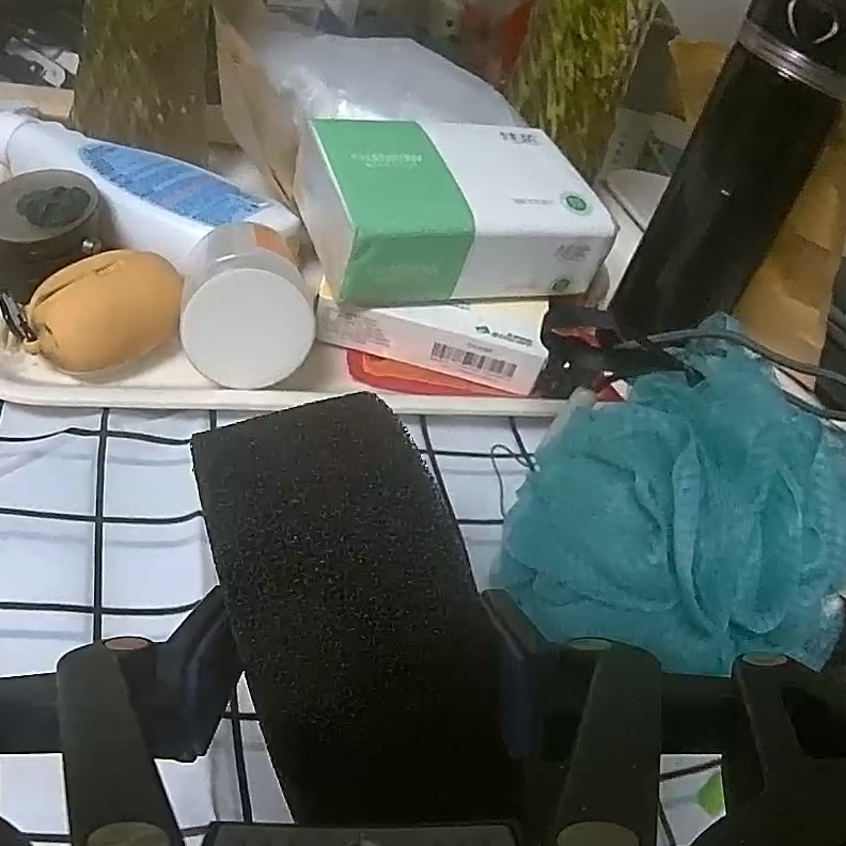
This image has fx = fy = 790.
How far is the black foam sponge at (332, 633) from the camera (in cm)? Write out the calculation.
Physical size ≈ 4.1 cm
Edges: (242, 663), (476, 587)
Size in the image = √((476 - 242)² + (663 - 587)²) = 246 px
Distance = focal length · physical size / size in the image = 790 · 4.1 / 246 = 13.2 cm
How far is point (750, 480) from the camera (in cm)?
22.0
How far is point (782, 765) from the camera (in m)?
0.066
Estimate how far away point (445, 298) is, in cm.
36.4
